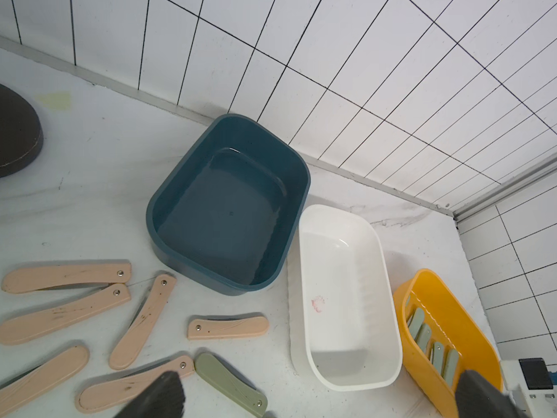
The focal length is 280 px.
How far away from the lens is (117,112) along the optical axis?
43.0 centimetres

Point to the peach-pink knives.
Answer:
[130,388]

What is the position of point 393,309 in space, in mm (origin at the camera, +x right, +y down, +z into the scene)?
(179, 144, 410)

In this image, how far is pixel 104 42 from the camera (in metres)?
0.432

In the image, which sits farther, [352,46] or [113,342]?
[352,46]

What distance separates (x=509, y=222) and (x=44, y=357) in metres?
0.928

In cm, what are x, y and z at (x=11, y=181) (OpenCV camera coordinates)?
(-27.3, -2.5, 33.4)

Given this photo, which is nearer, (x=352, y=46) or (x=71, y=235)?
(x=71, y=235)

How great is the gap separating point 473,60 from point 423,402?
21.15 inches

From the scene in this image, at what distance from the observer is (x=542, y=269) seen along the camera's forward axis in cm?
59.8

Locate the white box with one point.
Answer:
(344, 379)

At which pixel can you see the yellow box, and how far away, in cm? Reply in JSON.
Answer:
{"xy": [454, 321], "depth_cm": 51.0}

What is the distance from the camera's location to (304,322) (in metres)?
0.336

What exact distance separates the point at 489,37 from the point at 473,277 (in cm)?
58.8

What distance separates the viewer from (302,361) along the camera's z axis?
0.331 metres

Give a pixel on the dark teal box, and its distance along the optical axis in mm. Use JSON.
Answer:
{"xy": [165, 197], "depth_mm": 346}

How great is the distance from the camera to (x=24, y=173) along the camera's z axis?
34.3 centimetres

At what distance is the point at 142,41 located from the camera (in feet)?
1.413

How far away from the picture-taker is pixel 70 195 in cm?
35.2

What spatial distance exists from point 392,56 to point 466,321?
465mm

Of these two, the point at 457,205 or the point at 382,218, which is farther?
the point at 457,205
